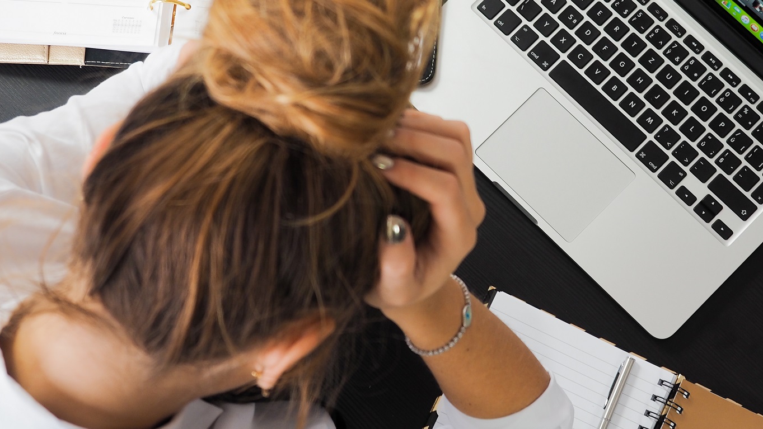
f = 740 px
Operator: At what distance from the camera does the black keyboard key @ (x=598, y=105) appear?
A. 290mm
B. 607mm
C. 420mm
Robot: B. 607mm
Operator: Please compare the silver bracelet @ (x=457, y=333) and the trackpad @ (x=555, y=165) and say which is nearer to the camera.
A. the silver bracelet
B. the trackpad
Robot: A. the silver bracelet
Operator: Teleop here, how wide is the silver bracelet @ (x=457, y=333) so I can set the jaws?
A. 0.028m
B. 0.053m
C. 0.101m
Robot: B. 0.053m
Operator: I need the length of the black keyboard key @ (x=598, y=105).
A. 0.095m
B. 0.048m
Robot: A. 0.095m
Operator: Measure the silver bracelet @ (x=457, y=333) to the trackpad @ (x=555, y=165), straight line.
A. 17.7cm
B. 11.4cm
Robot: A. 17.7cm
